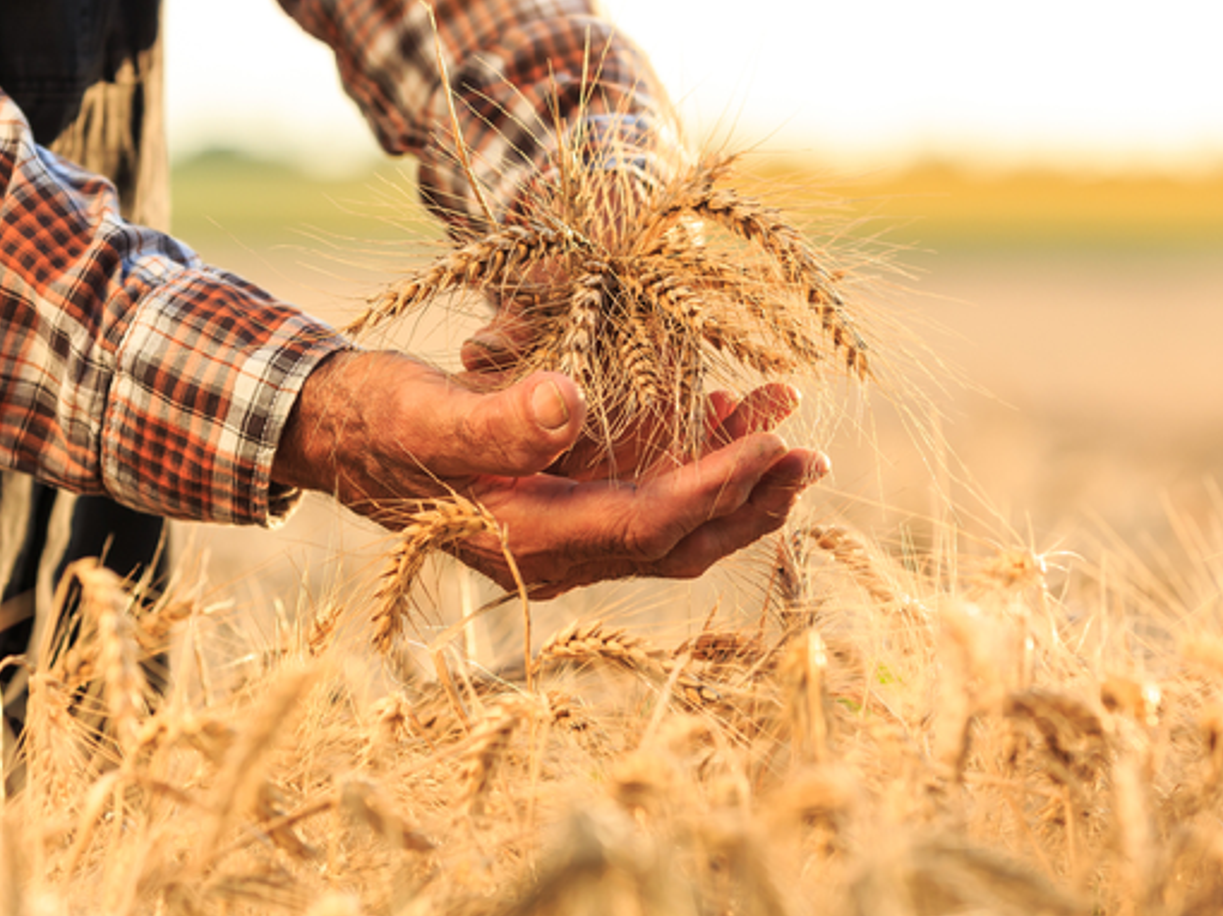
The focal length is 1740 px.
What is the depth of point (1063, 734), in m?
0.434
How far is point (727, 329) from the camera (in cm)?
60.0
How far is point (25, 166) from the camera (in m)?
0.615
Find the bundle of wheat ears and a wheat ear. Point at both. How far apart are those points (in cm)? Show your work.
Bundle of wheat ears: pixel (648, 291), depth ≈ 58.7 cm
Wheat ear: pixel (466, 269), depth ≈ 59.4 cm
Offset in the image plane ≈ 6.3 cm
Depth offset = 59.4 − 58.7 = 0.7 cm
Total distance = √(offset in the image plane² + depth offset²) = √(6.3² + 0.7²) = 6.3 cm
